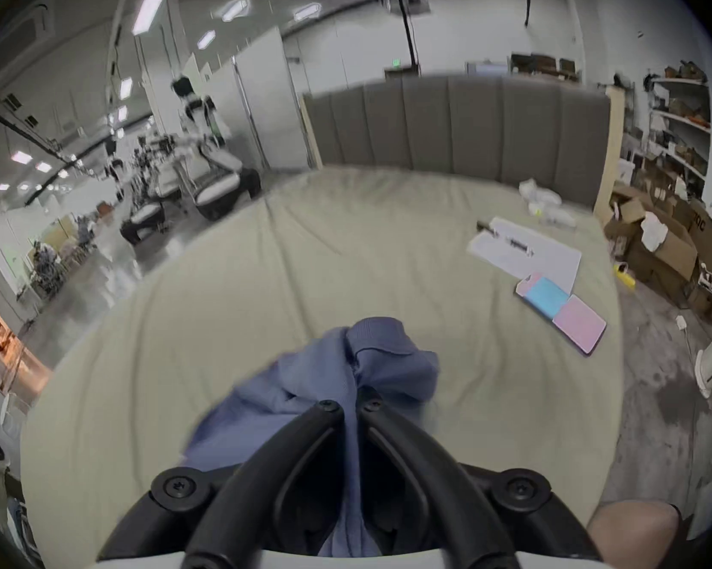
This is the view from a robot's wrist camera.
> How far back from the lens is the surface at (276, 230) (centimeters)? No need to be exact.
Around 63 cm.
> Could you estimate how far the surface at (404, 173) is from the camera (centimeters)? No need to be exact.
Around 77 cm.
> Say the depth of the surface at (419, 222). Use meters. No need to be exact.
Somewhere near 0.53 m.
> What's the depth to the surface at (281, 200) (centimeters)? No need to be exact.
It's roughly 82 cm from the lens.
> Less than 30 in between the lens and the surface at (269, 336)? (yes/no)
Yes.
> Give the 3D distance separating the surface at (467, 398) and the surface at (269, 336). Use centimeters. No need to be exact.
Around 29 cm.
